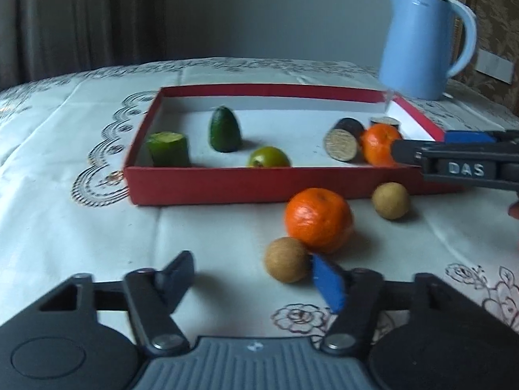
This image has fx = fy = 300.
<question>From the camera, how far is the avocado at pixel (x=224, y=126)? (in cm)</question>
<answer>about 26.4 centimetres</answer>
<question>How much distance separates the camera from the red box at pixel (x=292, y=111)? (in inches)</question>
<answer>about 14.3 inches</answer>
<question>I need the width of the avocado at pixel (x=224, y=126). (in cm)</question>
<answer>about 2.8 centimetres</answer>
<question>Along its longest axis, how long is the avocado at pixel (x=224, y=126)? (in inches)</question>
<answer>about 1.7 inches</answer>
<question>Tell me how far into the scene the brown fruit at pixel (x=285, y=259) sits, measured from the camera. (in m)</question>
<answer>about 0.153 metres</answer>
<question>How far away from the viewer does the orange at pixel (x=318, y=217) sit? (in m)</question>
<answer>about 0.165 metres</answer>
